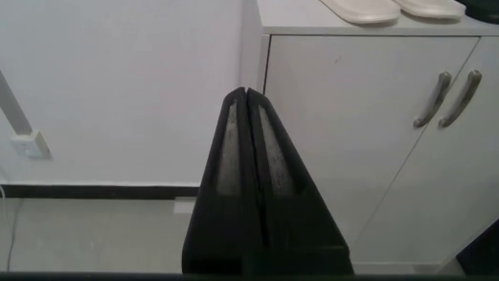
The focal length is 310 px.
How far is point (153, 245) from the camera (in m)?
0.861
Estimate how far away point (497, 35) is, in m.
0.334
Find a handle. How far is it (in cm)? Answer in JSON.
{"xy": [475, 76], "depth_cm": 36.0}
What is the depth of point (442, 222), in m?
0.594
